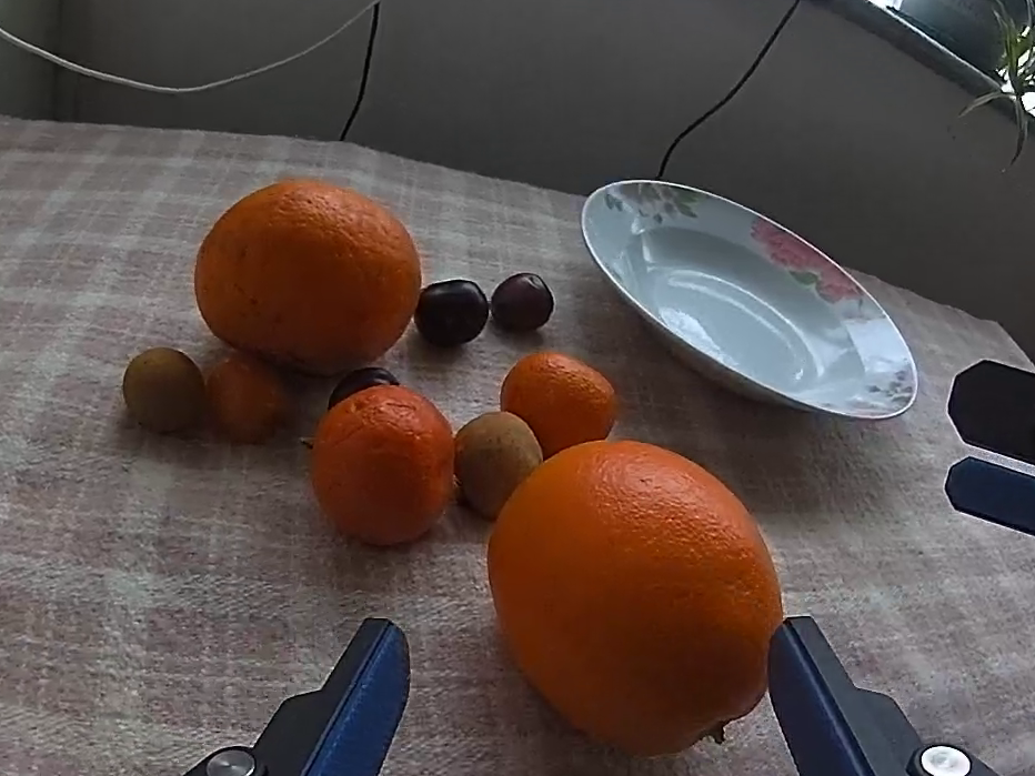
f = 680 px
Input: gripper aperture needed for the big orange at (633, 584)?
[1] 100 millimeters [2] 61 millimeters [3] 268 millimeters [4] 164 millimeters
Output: [2] 61 millimeters
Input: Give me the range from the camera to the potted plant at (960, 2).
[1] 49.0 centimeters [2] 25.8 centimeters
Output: [1] 49.0 centimeters
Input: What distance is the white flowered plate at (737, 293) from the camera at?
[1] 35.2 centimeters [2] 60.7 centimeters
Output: [1] 35.2 centimeters
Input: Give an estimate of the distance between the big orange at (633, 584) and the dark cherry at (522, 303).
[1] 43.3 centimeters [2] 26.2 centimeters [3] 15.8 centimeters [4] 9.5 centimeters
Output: [3] 15.8 centimeters
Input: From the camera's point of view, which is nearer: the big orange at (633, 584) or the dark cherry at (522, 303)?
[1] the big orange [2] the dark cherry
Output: [1] the big orange
